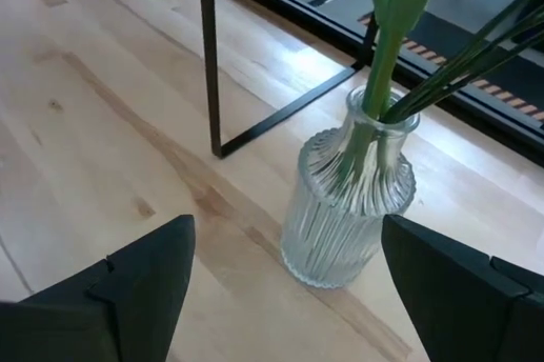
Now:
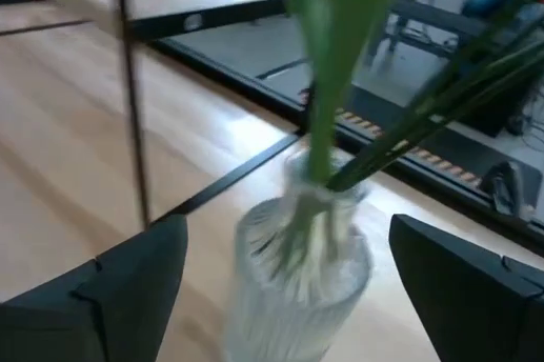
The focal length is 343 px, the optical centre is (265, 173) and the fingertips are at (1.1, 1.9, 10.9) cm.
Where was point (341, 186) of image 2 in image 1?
[394, 119]
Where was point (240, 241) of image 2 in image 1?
[302, 163]
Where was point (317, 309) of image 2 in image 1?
[366, 220]
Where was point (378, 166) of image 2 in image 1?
[432, 100]
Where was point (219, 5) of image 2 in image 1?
out of view
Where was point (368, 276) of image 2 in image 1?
[412, 197]
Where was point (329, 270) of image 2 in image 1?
[379, 190]
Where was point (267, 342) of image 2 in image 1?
[321, 245]
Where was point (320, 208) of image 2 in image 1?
[374, 137]
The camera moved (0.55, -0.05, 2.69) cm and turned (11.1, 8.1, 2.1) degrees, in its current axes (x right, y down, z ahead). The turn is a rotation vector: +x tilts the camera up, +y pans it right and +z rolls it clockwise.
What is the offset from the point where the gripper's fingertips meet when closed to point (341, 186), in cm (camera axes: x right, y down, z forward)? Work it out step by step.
Same point in image 1: (394, 119)
Lens distortion: small
Without the rotation = (394, 119) rotated by (-11.1, -8.1, -2.1) degrees = (339, 183)
Parallax in y = 183 - 186 = -3 px, too small to triangulate
Depth ~ 11.2 cm
Right of the camera = (x - centre x) * depth / focal length = (341 - 265) * 11.2 / 343 = 2.5 cm
Down from the camera = (y - centre y) * depth / focal length = (186 - 173) * 11.2 / 343 = 0.4 cm
From the fingertips = (right, down, depth) - fingertips = (2.5, 0.4, 11.2) - (1.1, 1.9, 10.9) = (1.4, -1.5, 0.3) cm
Between the fingers? maybe
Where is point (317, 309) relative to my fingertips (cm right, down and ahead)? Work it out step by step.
Same point in image 1: (366, 220)
Lens distortion: small
Without the rotation = (366, 220) rotated by (-11.1, -8.1, -2.1) degrees = (321, 285)
Parallax in y = 285 - 309 = -24 px
Pixels from centre = 285 - 173 = 112 px
Depth = (focal length * move down - pixels from centre * move ahead) / parallax = (343 * (-0.05) - 112 * 2.69) / (-24) = (-17.15 - 301.28) / (-24) = -318.43 / (-24) = 13.3 cm
Right of the camera = (x - centre x) * depth / focal length = (317 - 265) * 13.3 / 343 = 2.0 cm
Down from the camera = (y - centre y) * depth / focal length = (309 - 173) * 13.3 / 343 = 5.3 cm
From the fingertips = (right, down, depth) - fingertips = (2.0, 5.3, 13.3) - (1.1, 1.9, 10.9) = (0.9, 3.4, 2.4) cm
Between the fingers? no
